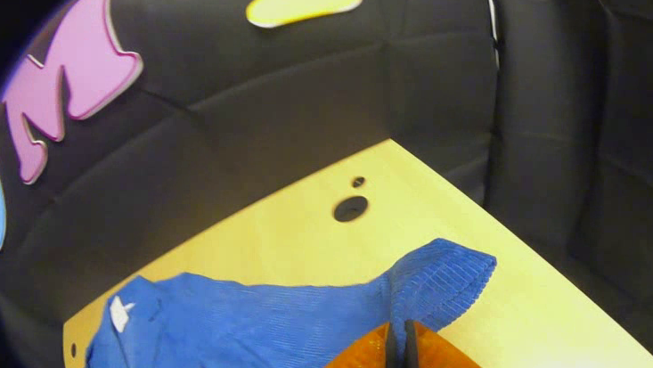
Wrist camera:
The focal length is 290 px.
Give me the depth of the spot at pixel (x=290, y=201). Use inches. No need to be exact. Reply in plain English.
The camera sees the spot at pixel (x=290, y=201) at a depth of 20 inches.
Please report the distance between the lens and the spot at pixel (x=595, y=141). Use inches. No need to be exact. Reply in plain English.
The spot at pixel (x=595, y=141) appears at a camera distance of 16 inches.
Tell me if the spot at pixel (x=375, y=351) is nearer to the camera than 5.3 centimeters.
No
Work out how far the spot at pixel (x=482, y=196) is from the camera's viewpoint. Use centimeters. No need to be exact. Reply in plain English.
In camera coordinates, the spot at pixel (x=482, y=196) has a depth of 76 centimeters.
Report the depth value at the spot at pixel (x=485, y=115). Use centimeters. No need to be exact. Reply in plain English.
The depth of the spot at pixel (x=485, y=115) is 60 centimeters.
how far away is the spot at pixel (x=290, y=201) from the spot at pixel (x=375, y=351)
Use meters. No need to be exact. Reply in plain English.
Taking depth into account, the spot at pixel (x=375, y=351) and the spot at pixel (x=290, y=201) are 0.42 meters apart.
